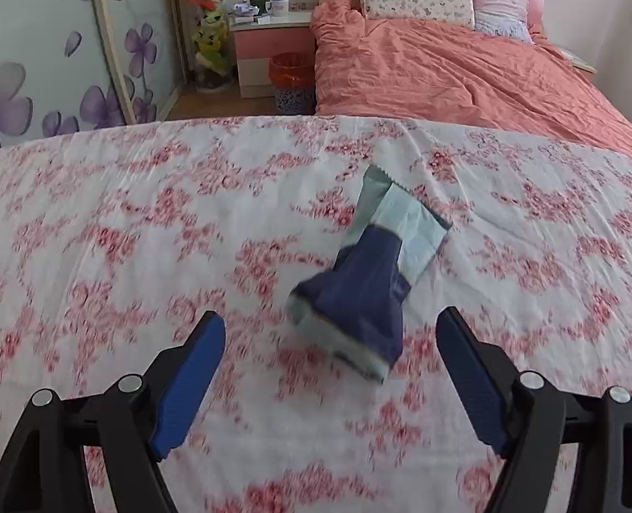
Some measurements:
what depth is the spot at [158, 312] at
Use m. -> Roughly 0.174 metres.
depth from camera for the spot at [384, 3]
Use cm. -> It's roughly 137.3 centimetres from the lens.
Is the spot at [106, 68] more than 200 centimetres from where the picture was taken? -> no
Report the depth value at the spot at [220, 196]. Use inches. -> 9.1 inches or so.
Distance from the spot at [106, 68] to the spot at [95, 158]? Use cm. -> Roughly 126.0 centimetres.
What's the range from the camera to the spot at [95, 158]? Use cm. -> Maybe 26.5 centimetres.
